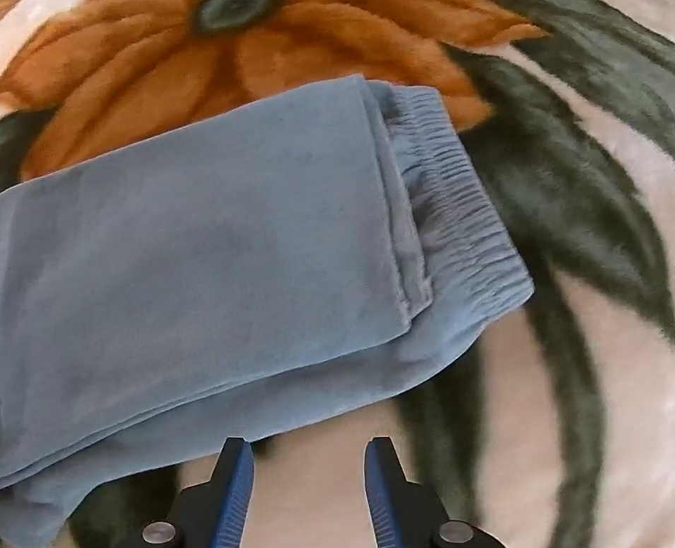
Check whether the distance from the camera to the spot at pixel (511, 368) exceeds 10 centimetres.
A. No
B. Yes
B.
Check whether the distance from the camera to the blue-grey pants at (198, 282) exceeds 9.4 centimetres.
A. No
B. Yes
B.
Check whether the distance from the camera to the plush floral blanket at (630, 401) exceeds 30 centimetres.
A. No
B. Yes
A.
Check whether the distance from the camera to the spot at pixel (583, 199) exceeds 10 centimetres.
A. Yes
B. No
A.
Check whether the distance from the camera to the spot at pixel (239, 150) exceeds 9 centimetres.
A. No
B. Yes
B.
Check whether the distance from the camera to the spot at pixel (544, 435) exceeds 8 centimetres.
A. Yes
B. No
A.
